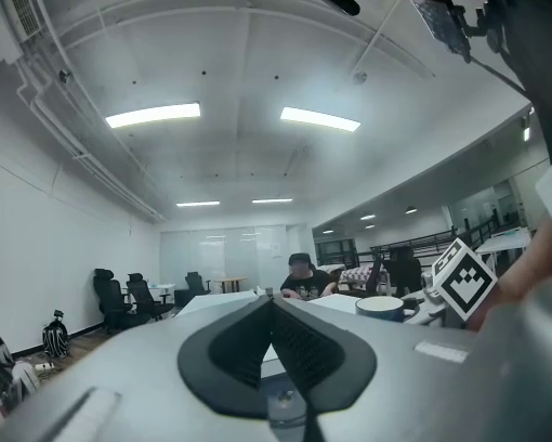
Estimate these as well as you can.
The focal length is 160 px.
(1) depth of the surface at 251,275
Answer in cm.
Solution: 553.4 cm
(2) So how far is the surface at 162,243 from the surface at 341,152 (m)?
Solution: 6.599 m
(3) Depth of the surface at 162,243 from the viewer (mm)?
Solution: 5111 mm
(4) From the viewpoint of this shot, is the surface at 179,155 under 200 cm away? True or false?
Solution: false
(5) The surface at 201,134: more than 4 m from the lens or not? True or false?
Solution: false
